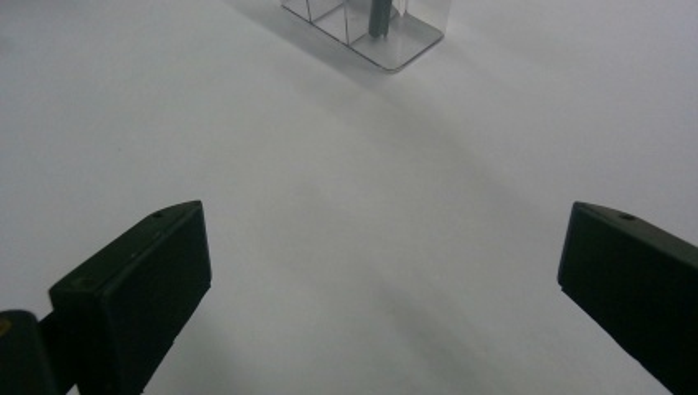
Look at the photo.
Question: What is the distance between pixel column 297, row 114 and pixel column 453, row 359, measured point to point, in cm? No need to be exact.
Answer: ~16 centimetres

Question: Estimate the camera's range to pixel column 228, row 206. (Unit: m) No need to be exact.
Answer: Estimated at 0.20 metres.

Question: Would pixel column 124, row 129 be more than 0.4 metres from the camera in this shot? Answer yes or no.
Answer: no

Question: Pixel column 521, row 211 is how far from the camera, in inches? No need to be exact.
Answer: Looks like 7 inches.

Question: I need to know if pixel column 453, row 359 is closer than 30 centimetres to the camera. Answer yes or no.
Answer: yes

